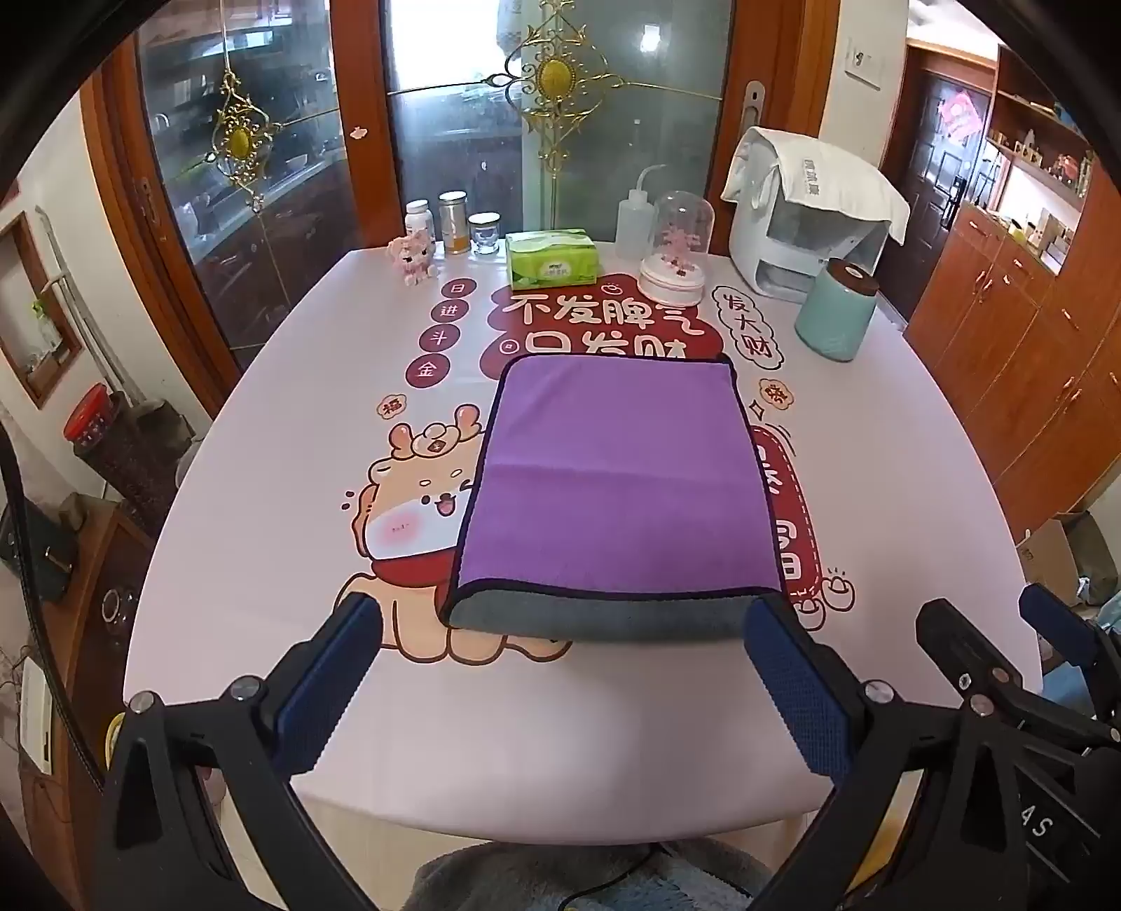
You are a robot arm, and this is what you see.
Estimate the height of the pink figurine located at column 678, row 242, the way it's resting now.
10.4 centimeters
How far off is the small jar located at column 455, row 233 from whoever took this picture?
67.2 centimeters
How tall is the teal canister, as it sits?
13.3 centimeters
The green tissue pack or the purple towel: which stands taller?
The green tissue pack
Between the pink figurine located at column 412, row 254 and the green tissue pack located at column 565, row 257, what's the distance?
24.5 centimeters
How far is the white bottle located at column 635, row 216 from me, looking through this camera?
62.8 centimeters
